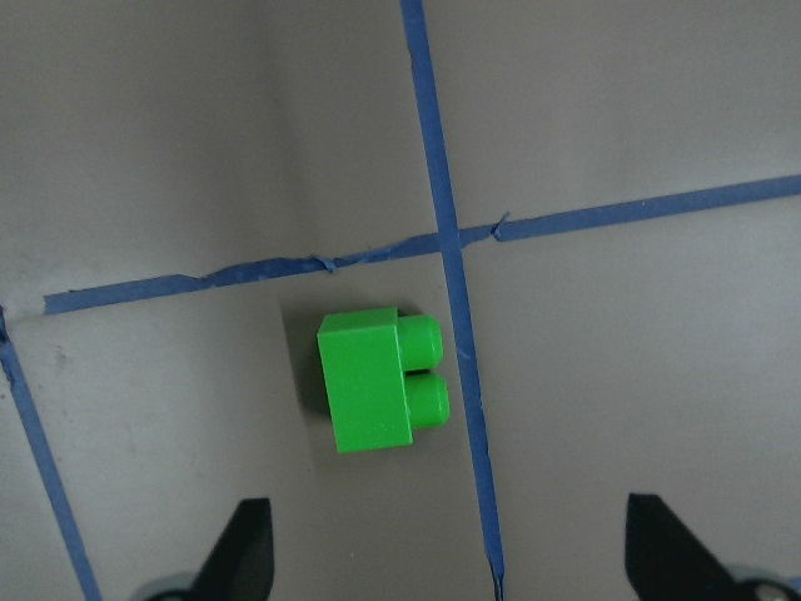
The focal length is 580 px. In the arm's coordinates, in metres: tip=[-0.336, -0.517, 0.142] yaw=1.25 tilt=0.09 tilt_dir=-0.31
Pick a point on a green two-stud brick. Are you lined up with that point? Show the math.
Green two-stud brick: at (372, 381)
Where the gripper would land: (427, 370)
Offset right in the picture ≈ -0.027 m
Offset up in the picture ≈ -0.003 m
Picture right, in the arm's axes = (cos(yaw), sin(yaw)) = (cos(1.25), sin(1.25)) = (0.315, 0.949)
Picture up, in the arm's axes = (-sin(yaw), cos(yaw)) = (-0.949, 0.315)
Move = offset right · picture right + offset up · picture up = -0.027 · (0.315, 0.949) + (-0.003) · (-0.949, 0.315) = (-0.006, -0.027) m
Target = tip + move = (-0.336, -0.517) + (-0.006, -0.027) = (-0.342, -0.544) m
Length of the move = √((-0.006)² + (-0.027)²) = 0.028 m
Lined up (within 0.02 m)? 0.028 ≥ 0.02, so no
